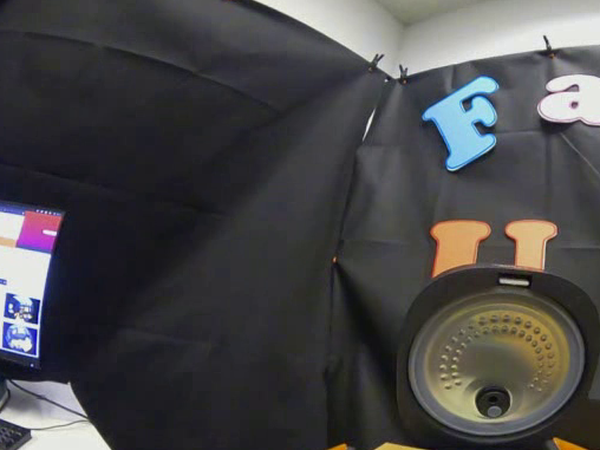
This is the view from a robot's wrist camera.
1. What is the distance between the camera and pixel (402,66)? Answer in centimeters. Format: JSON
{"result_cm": 135}
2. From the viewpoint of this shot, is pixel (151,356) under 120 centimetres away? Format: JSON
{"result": true}
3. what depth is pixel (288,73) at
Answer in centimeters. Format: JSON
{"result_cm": 107}
